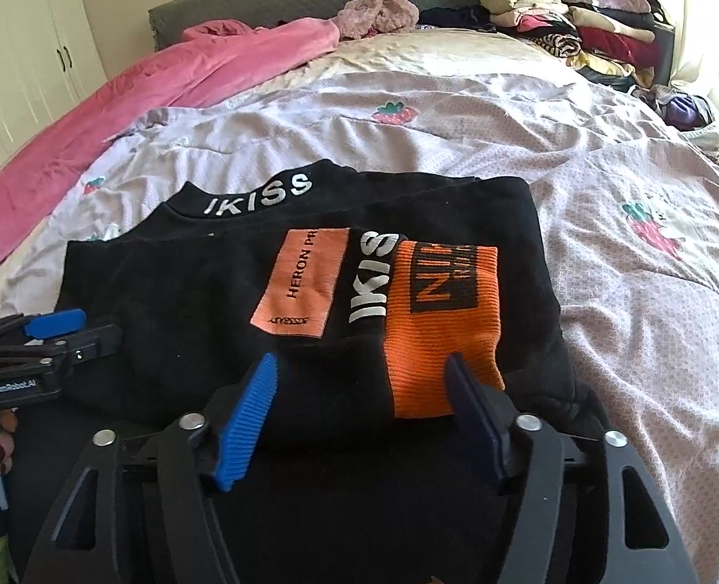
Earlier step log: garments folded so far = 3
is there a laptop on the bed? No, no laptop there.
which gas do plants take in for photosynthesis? Carbon dioxide
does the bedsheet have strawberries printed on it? Yes, it does.
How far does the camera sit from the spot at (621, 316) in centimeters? Around 13.8 centimetres.
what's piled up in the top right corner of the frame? It's a stack of folded clothes and fabrics.
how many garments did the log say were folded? 3 garments
